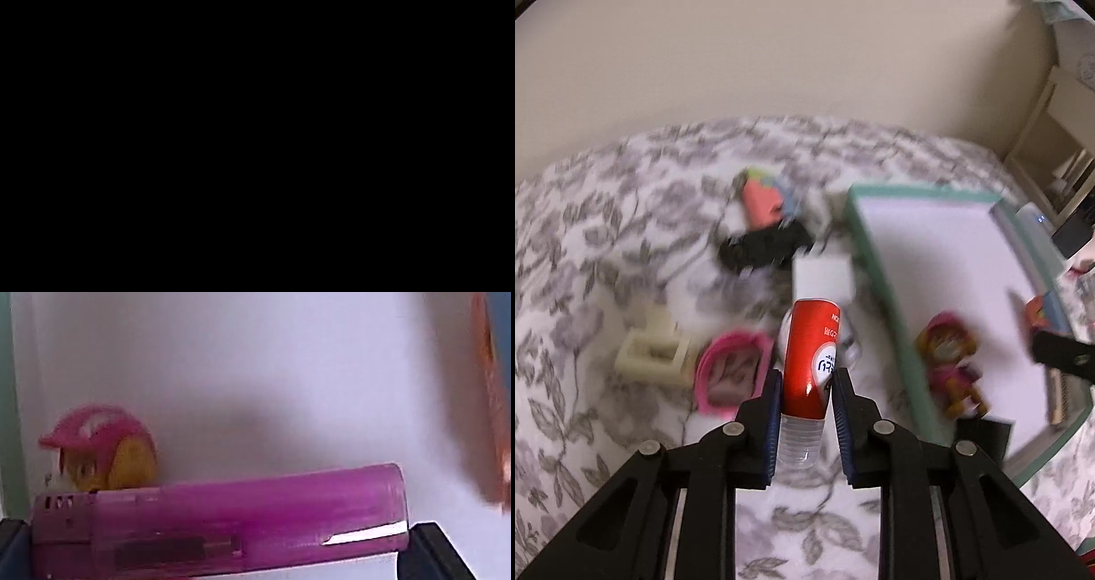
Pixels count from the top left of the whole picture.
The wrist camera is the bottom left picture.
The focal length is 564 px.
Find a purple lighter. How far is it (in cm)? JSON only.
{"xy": [221, 526], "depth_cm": 11.1}
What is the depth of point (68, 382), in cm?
23.3
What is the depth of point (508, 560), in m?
0.15
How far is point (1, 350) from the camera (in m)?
0.22
